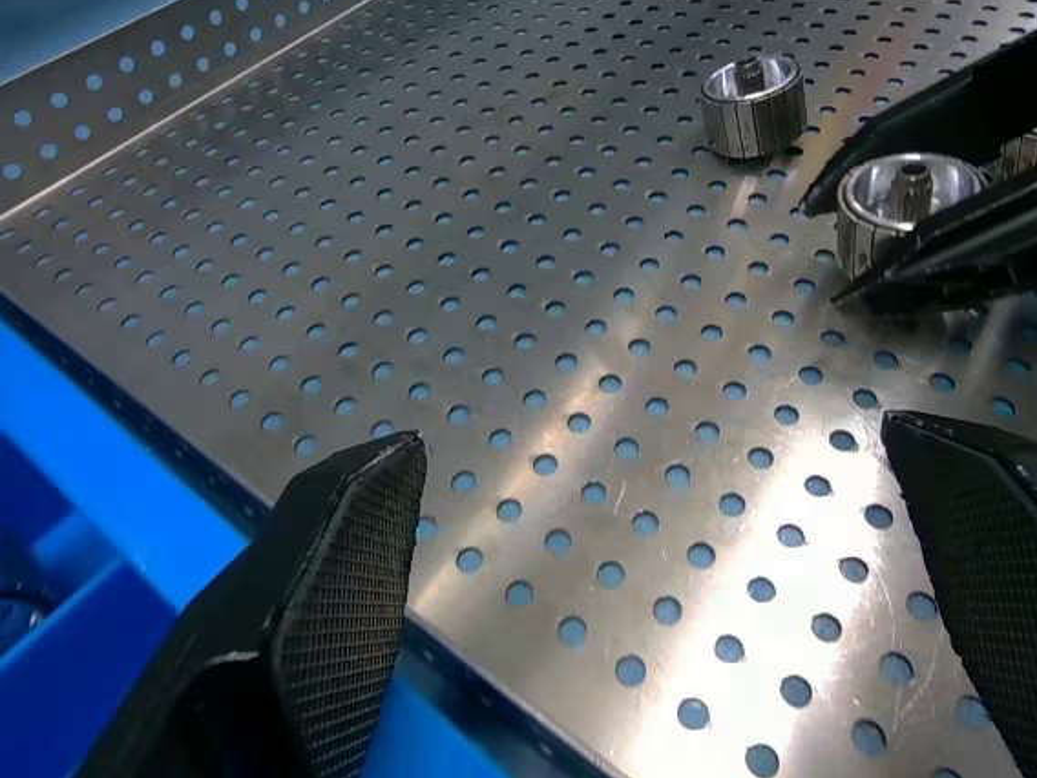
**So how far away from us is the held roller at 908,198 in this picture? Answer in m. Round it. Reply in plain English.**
In this image, the depth of the held roller at 908,198 is roughly 0.18 meters.

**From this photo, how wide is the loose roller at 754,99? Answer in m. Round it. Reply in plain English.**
A gripper closing on the loose roller at 754,99 needs an opening of about 0.04 meters.

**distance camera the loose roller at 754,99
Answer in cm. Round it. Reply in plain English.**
Seen from the camera, the loose roller at 754,99 lies at a depth of 24 centimeters.

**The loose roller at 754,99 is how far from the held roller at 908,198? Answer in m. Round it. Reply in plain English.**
The real-world distance between the held roller at 908,198 and the loose roller at 754,99 is approximately 0.08 meters.

